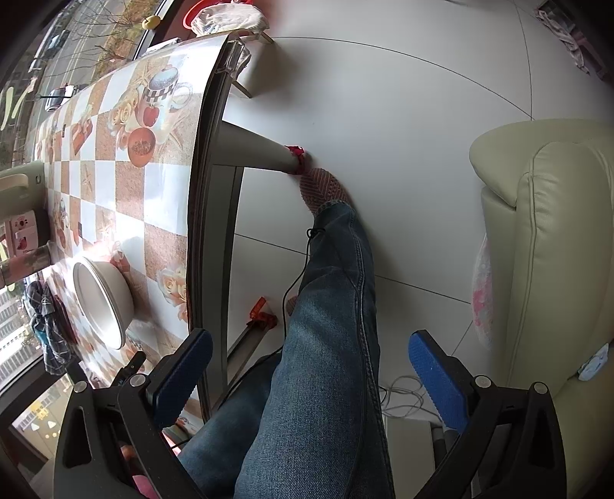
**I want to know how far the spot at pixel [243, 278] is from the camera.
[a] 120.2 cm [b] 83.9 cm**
[b] 83.9 cm

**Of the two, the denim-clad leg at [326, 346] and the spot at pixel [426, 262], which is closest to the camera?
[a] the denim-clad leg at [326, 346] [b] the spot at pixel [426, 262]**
[a] the denim-clad leg at [326, 346]

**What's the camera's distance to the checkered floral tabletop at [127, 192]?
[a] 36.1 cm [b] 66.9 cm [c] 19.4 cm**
[c] 19.4 cm

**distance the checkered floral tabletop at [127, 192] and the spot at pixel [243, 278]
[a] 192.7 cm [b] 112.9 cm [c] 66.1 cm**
[c] 66.1 cm

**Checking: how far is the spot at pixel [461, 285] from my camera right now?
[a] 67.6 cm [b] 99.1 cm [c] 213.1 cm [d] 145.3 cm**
[a] 67.6 cm

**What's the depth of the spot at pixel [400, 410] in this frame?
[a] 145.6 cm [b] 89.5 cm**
[b] 89.5 cm

